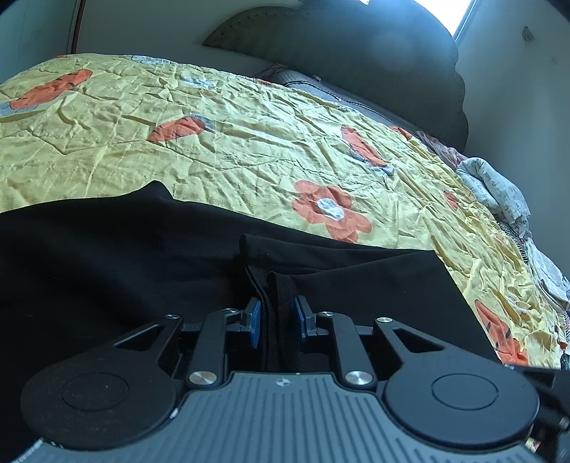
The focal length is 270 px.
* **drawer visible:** nope
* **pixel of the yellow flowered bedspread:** (x=232, y=142)
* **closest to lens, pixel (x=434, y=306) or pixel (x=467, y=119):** pixel (x=434, y=306)
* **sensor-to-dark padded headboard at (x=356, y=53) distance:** 116.2 centimeters
